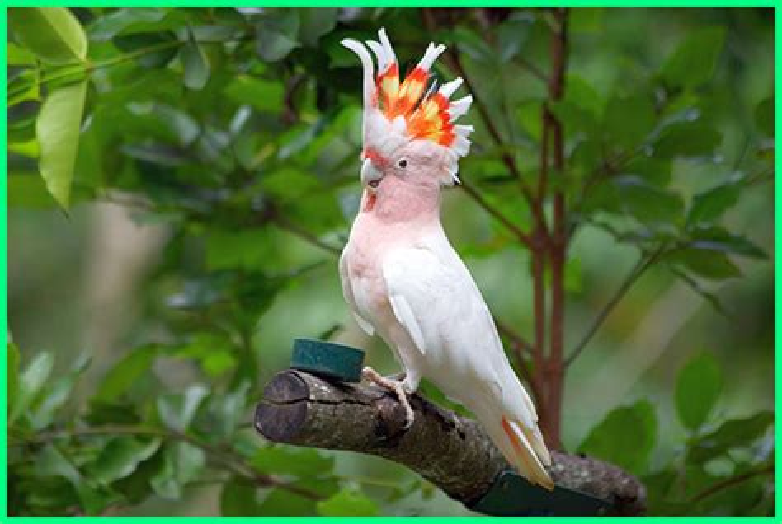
Which sits closer to the camera, the brown stem @ (556, 233) or the cockatoo @ (426, 261), in this frame?
the cockatoo

Point (385, 159) vs point (51, 391): is the first one farther from the camera? Reply YES or NO.
NO

What's the depth of the wooden branch @ (418, 445) in this frame? Give it in metres.
roughly 1.6 m

What's the spatial distance between the brown stem @ (556, 233) and the wooden branch @ (418, 445)? Give it in metres.
roughly 0.5 m

How much is the distance from point (51, 391) to the cockatoo @ (426, 261)? Give it in metres.
roughly 0.6 m

closer to camera: point (438, 297) or point (248, 206)?
point (438, 297)

How far apart are point (248, 206) and point (385, 159) in real space, point to point? Give it in metres.
roughly 0.6 m

